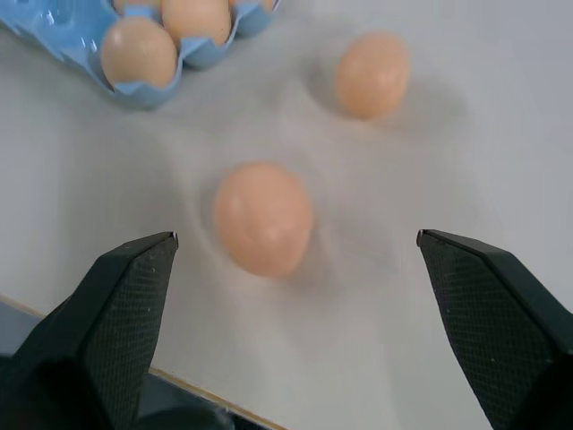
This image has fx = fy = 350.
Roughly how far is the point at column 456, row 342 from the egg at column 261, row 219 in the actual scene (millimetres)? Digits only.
80
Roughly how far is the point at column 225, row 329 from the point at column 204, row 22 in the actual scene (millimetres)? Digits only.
165
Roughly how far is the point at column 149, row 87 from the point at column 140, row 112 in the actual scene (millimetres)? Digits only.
32
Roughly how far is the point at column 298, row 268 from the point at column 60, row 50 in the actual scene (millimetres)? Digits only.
190
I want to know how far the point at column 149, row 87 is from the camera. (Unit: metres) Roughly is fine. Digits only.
0.18
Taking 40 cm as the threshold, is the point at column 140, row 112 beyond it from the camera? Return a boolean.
false
